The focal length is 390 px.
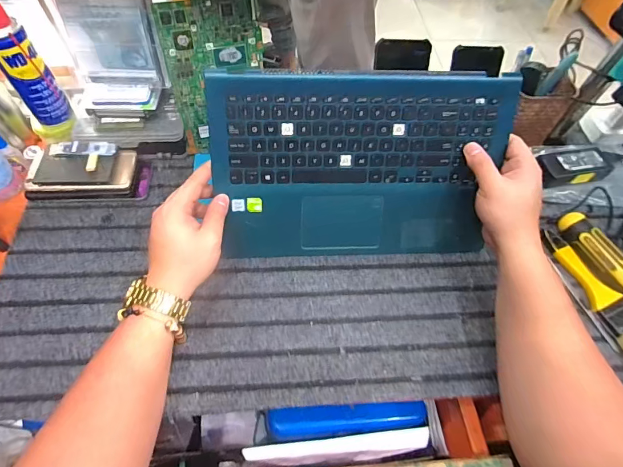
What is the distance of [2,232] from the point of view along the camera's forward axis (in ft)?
1.717

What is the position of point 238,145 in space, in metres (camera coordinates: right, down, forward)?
(-0.085, -0.104, 0.444)

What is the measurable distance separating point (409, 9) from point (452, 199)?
2.153 metres

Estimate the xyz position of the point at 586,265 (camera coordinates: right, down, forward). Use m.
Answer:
(0.367, 0.042, 0.531)

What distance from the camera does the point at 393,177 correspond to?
1.578 ft

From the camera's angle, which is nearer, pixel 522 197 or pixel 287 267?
pixel 522 197

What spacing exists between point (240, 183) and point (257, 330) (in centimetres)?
17.9

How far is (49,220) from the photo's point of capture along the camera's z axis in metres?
0.519

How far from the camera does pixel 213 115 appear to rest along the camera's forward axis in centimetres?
42.6

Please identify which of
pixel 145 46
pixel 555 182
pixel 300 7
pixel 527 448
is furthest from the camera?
pixel 300 7

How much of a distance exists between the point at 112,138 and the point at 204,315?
29.6 centimetres

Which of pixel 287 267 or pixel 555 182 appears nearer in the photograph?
pixel 287 267

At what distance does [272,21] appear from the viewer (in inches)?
59.78

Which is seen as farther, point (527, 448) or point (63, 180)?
point (63, 180)

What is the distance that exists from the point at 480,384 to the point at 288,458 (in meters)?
0.239

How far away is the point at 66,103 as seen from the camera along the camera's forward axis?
546mm

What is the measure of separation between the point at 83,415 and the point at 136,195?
30.4 cm

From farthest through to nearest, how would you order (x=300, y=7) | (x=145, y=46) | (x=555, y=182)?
(x=300, y=7), (x=555, y=182), (x=145, y=46)

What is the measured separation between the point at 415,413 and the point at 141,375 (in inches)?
12.98

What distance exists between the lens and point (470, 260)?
53.9 centimetres

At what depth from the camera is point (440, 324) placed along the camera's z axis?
1.609ft

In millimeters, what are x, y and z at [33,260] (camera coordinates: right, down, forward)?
(-361, 34, 490)

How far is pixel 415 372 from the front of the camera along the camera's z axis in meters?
0.459
